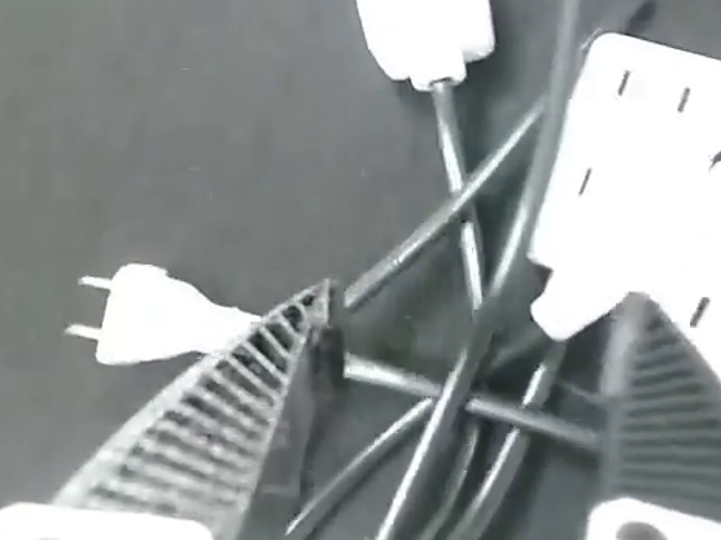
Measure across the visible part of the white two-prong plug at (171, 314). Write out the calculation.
True size ≈ 2.3 cm
Endpoints: (166, 271), (177, 357)
Size in the image = sqrt((177 - 166)^2 + (357 - 271)^2) = 87 px
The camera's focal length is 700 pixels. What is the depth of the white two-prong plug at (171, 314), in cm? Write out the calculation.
Depth = focal length * true size / size in the image = 700 * 2.3 / 87 = 18.5 cm
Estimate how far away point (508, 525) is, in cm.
14.9
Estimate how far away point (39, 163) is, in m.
0.201
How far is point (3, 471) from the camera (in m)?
0.185
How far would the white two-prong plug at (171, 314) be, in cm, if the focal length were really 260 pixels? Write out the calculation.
Depth = focal length * true size / size in the image = 260 * 2.3 / 87 = 6.9 cm
